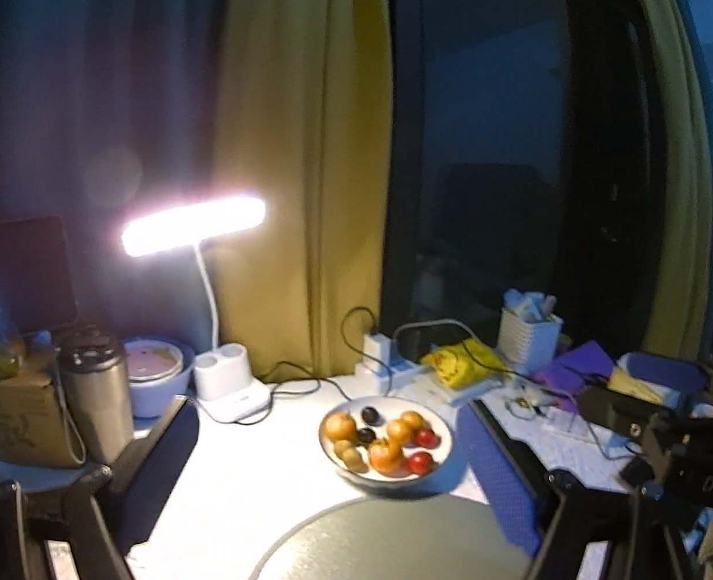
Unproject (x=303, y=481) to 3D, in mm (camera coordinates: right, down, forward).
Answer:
(-60, 228, 378)

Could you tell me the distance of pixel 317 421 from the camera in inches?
19.64

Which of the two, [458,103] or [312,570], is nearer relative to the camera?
[312,570]

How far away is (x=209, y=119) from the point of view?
43.3cm

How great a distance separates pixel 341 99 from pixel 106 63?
35.9cm

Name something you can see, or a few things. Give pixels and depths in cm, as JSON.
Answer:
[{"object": "round grey-green board", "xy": [386, 579], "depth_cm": 25.1}]

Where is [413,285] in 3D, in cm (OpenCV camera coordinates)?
(11.3, -0.9, 70.2)

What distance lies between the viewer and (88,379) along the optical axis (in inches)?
11.31

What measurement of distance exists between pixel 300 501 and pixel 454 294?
557 mm

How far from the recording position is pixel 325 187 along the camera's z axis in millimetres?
504

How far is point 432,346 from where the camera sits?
634mm

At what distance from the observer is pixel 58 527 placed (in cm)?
4.3

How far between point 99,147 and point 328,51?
0.356m

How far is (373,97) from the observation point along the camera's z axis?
1.469 feet

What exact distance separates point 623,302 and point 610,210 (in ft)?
0.950

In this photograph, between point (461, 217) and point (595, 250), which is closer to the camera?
point (461, 217)

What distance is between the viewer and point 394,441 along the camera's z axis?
406 mm

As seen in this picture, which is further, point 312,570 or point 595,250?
point 595,250
